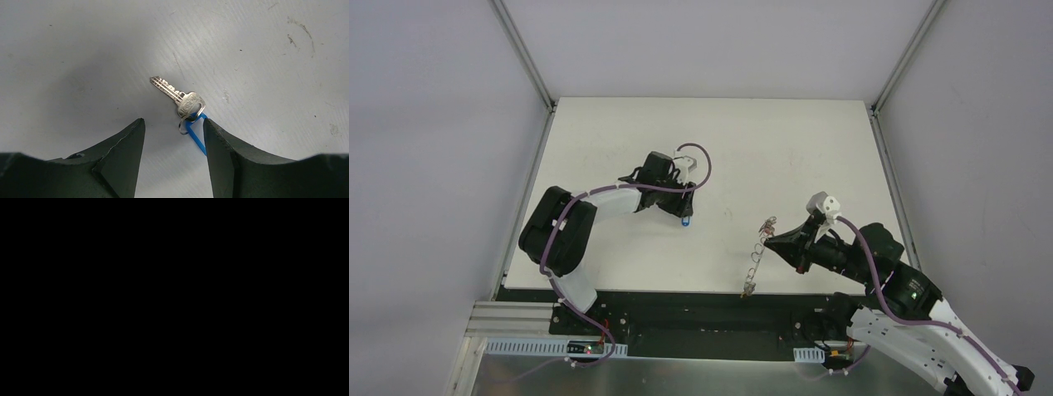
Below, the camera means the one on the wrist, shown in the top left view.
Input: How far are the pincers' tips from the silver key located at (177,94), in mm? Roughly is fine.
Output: ~24 mm
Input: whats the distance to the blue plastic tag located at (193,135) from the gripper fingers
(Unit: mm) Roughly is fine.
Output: ~28 mm
